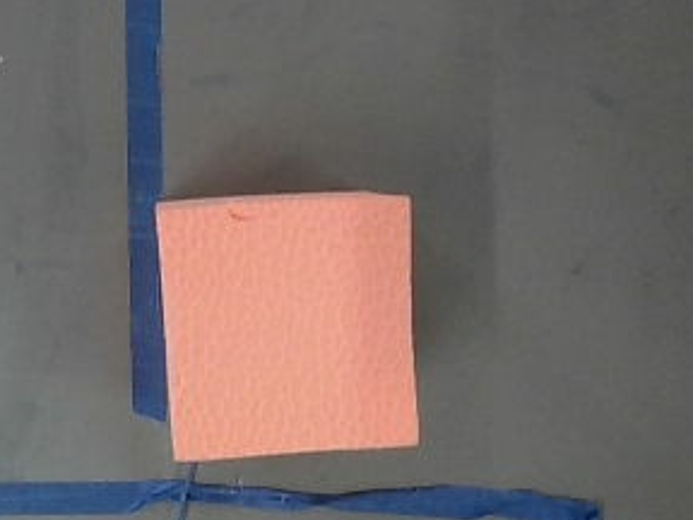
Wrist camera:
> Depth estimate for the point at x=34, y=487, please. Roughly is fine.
I'd say 0.32 meters.
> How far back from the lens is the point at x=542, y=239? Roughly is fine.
Close to 0.33 meters.
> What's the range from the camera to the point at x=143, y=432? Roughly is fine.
Somewhere near 0.32 meters.
